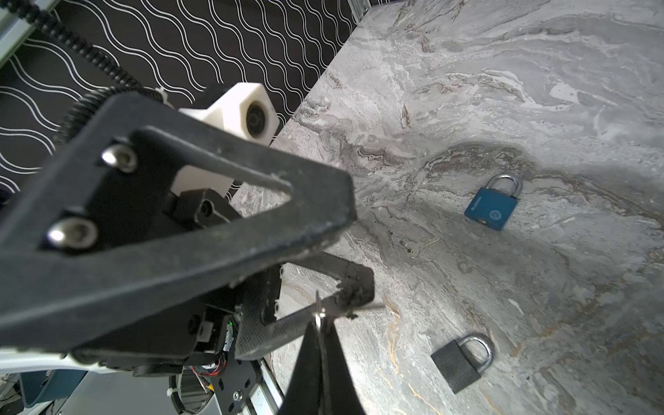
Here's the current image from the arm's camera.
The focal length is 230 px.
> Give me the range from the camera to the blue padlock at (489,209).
252 mm
